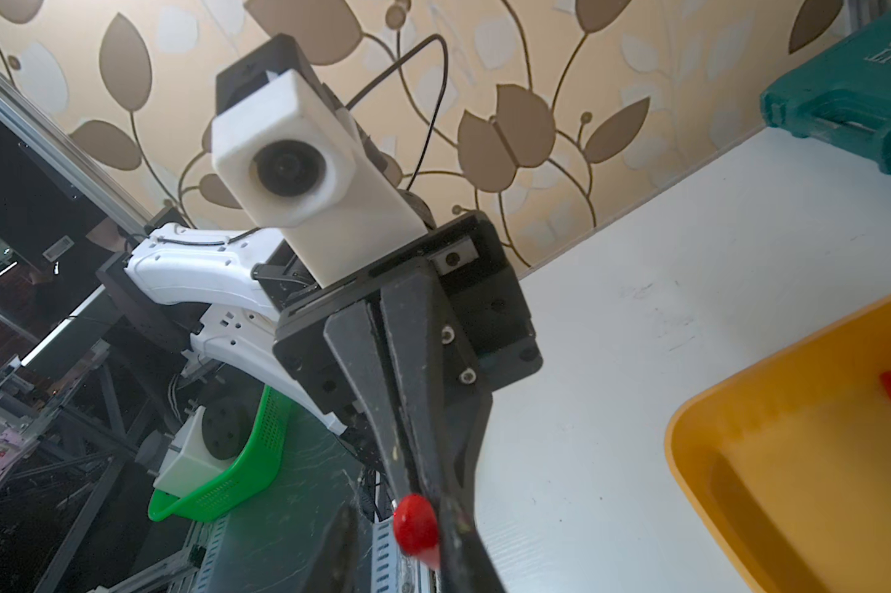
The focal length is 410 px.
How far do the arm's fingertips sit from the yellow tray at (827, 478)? 15.6 inches
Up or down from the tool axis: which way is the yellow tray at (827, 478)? down
